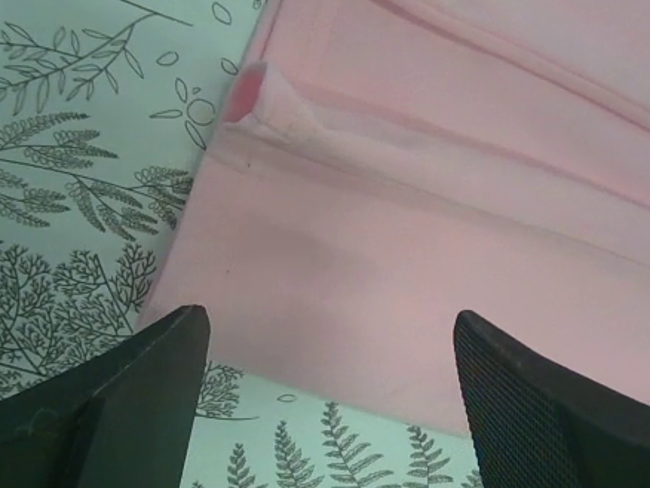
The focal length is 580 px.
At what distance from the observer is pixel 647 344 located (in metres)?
0.241

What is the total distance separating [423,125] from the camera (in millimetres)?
195

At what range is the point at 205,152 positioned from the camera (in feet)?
0.595

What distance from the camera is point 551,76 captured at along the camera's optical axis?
0.201 m

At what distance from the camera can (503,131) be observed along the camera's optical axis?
0.663 ft

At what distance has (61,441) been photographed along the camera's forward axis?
2.87 inches

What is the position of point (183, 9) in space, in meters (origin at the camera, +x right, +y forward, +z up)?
(-0.041, 0.170, 0.068)

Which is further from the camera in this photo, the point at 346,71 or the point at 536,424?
the point at 346,71

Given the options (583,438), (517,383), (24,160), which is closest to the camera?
(583,438)

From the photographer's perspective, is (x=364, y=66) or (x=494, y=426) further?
(x=364, y=66)

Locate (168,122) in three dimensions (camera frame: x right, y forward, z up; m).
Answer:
(-0.047, 0.177, 0.037)

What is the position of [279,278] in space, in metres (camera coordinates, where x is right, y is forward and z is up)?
(-0.015, 0.197, -0.012)

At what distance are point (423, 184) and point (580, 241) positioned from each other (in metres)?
0.070

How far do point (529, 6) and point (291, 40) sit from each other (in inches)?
3.19

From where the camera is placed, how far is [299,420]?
8.42 inches

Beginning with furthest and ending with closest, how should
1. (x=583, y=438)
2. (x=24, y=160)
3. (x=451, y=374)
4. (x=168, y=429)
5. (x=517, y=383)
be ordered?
(x=451, y=374) → (x=24, y=160) → (x=168, y=429) → (x=517, y=383) → (x=583, y=438)

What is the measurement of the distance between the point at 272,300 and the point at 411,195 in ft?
0.196

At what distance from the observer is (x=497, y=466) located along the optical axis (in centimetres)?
10.7

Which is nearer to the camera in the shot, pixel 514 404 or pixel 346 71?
pixel 514 404

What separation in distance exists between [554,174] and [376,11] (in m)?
0.087

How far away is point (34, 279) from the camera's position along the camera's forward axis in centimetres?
18.0

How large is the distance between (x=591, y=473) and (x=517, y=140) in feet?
0.507
